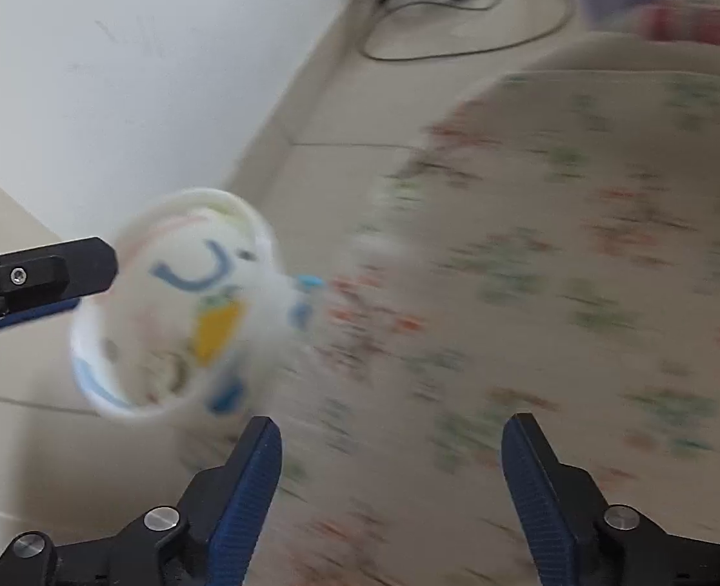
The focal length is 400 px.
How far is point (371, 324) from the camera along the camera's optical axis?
0.766 feet

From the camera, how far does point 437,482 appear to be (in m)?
0.186

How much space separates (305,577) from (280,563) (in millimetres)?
15

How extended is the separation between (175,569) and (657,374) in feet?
0.659

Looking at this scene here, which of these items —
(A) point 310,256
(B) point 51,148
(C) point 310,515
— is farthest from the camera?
(A) point 310,256

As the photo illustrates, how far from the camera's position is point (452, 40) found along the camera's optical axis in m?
0.874

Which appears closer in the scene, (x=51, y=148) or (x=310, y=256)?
(x=51, y=148)

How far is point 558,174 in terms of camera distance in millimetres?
231

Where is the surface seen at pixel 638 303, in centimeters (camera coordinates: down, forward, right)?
(0.5, 18.6, 13.6)

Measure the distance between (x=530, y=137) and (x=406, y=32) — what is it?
2.920 ft

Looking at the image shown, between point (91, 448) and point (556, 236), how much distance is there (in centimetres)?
50.1

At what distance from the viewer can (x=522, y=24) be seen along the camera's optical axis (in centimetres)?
83.1

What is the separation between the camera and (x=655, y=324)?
17.8 cm

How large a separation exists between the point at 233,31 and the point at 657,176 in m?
0.673

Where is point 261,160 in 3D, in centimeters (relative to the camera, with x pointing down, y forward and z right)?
(-23.4, 75.2, -17.8)

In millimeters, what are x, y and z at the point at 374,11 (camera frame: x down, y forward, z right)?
(-693, 937, 21)

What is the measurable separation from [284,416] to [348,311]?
6.7 cm

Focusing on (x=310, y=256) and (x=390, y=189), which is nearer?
(x=390, y=189)

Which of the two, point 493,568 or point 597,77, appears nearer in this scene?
point 493,568

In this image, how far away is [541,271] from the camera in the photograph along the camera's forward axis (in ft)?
0.697

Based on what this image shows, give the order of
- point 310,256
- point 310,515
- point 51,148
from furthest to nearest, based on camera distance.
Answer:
point 310,256 > point 51,148 > point 310,515

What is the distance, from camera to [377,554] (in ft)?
0.589

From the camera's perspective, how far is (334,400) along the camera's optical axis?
22.2 centimetres
